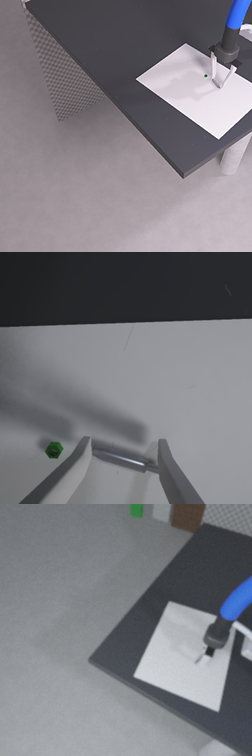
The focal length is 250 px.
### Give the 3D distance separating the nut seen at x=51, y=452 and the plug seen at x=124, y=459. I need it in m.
0.051

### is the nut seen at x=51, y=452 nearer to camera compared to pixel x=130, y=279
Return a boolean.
false

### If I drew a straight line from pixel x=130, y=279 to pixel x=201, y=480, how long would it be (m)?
0.141

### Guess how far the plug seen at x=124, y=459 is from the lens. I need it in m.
0.160

